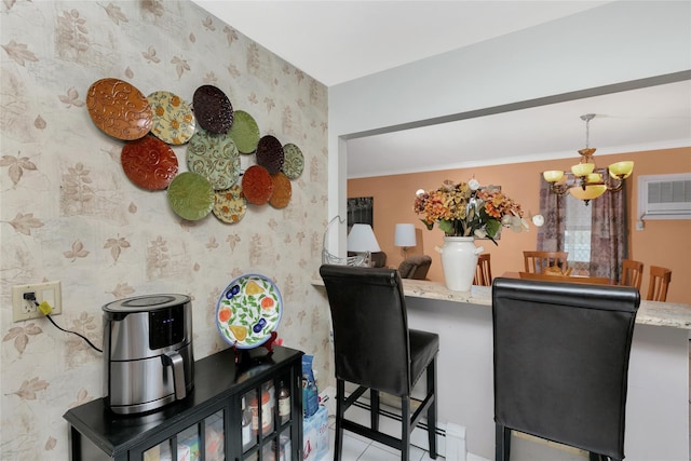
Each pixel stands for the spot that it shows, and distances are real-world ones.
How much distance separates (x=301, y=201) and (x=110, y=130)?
1.10m

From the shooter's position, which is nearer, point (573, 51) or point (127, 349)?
point (127, 349)

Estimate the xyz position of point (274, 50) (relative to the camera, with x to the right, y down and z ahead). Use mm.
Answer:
(-416, -1060, 1838)

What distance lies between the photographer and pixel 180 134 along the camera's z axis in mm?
1342

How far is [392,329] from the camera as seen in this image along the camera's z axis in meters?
1.36

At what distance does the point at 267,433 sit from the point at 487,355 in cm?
121

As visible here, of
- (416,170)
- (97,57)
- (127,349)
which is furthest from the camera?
(416,170)

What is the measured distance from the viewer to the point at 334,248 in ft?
7.52

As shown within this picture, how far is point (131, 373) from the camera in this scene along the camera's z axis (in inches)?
37.9

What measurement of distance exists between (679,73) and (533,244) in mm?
3621

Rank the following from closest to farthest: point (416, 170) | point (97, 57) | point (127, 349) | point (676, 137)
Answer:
point (127, 349) → point (97, 57) → point (676, 137) → point (416, 170)

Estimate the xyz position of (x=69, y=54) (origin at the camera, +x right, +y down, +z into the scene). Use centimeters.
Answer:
(-94, -60, 106)

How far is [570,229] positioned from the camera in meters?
4.33

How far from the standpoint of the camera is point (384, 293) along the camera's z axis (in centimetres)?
132

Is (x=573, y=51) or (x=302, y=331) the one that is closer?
(x=573, y=51)

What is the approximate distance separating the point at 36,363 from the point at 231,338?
2.03ft

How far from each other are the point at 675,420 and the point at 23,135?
2.70 m

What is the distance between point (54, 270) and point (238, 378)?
2.39 ft

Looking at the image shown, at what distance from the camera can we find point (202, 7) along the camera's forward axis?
148 centimetres

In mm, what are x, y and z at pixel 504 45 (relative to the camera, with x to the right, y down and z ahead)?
(854, -990, 1676)

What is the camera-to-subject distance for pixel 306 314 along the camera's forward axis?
207 centimetres

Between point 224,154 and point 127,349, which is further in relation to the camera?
point 224,154

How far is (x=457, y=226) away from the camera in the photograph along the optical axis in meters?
1.68
